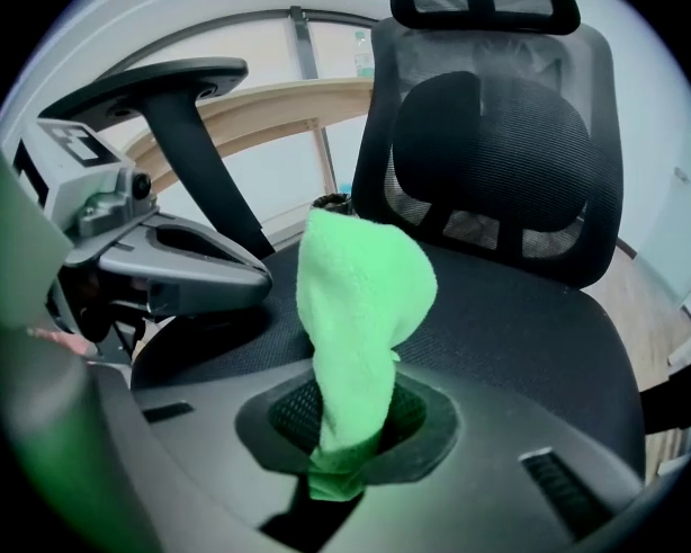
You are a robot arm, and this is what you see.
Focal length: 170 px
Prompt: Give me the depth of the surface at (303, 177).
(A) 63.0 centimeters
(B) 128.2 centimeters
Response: (B) 128.2 centimeters

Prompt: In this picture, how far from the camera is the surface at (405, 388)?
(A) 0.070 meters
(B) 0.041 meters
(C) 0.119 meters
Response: (A) 0.070 meters

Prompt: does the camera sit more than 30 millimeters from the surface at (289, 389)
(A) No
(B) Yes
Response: (B) Yes

